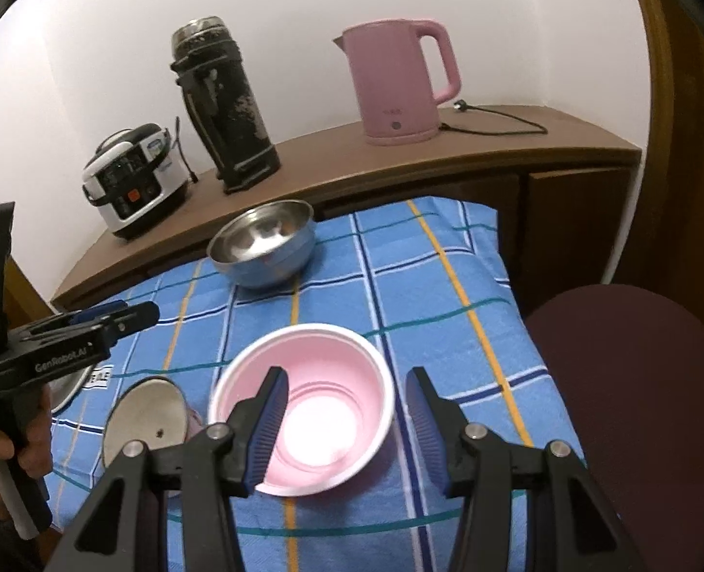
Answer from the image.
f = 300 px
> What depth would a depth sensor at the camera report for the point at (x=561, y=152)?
Its depth is about 37.3 centimetres.
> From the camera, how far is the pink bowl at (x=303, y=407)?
Estimated at 21.0 centimetres.
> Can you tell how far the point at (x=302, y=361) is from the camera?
21.2 centimetres, roughly.
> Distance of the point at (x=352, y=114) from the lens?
Its depth is about 68.2 centimetres.
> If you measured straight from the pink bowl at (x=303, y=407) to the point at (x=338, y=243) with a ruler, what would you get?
Just about 20.7 centimetres.
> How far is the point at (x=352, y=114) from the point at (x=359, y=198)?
About 41.0 centimetres.
